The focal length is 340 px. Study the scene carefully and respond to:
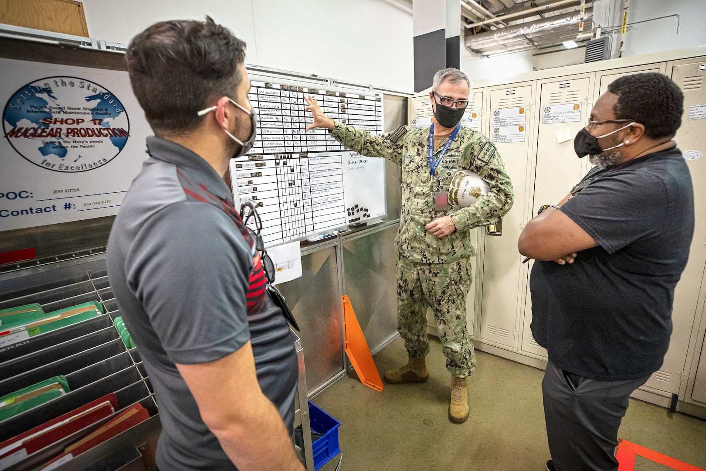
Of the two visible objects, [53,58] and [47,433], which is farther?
[53,58]

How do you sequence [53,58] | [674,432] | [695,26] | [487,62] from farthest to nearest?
[487,62], [695,26], [674,432], [53,58]

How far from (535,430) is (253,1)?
325 cm

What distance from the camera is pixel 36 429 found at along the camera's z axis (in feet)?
2.69

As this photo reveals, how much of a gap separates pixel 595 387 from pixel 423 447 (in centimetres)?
103

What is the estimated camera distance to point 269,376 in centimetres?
82

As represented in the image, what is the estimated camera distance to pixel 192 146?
2.23 feet

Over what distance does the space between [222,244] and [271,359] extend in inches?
14.8

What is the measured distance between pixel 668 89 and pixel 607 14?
232 inches

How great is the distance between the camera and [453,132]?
193cm

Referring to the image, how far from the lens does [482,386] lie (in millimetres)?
2299

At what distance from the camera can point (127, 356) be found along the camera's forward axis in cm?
106

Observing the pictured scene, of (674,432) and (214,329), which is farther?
(674,432)

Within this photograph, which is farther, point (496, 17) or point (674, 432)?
point (496, 17)

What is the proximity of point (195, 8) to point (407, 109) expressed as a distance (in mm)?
1546

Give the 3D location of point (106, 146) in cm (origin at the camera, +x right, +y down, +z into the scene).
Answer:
(-92, -33, 125)

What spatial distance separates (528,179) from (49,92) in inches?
97.3

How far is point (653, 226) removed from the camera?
104 cm

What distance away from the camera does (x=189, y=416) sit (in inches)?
28.2

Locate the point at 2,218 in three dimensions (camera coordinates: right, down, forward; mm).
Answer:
(-1131, -56, 1082)

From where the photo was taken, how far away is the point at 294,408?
3.31ft

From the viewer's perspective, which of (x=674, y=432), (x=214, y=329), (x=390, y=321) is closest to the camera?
(x=214, y=329)

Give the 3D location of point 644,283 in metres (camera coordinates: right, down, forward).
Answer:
(0.96, 0.16, 1.10)
